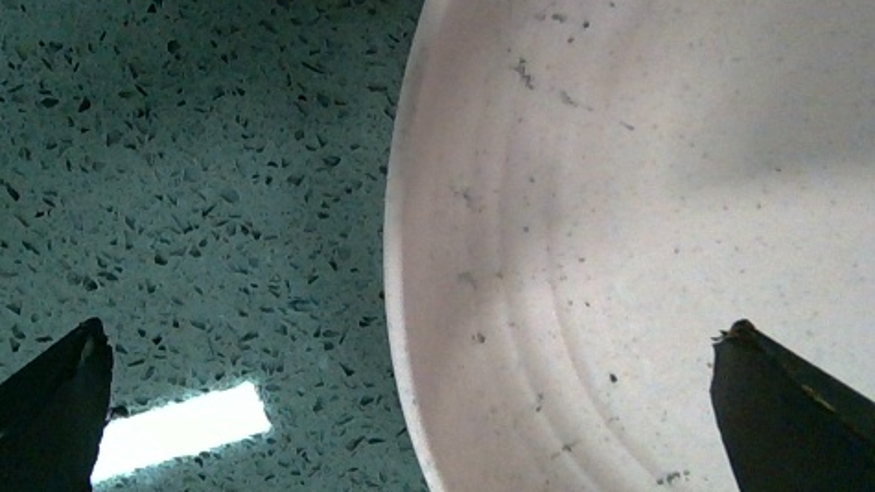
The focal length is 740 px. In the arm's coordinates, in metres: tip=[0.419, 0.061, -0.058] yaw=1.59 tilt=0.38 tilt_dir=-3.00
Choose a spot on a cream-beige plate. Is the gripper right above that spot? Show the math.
Cream-beige plate: pixel (667, 122)
Where the gripper would land: (409, 339)
Error right in the picture ≈ 0.046 m
Error up in the picture ≈ 0.030 m
Picture right, in the arm's axes = (cos(yaw), sin(yaw)) = (cos(1.59), sin(1.59)) = (-0.019, 1.000)
Picture up, in the arm's axes = (-sin(yaw), cos(yaw)) = (-1.000, -0.019)
Move = error right · picture right + error up · picture up = 0.046 · (-0.019, 1.000) + 0.030 · (-1.000, -0.019) = (-0.031, 0.045) m
New position = tip + move = (0.419, 0.061) + (-0.031, 0.045) = (0.388, 0.106) m
Length of the move = √((-0.031)² + 0.045²) = 0.055 m
Lined up (within 0.02 m)? 0.055 ≥ 0.02, so no
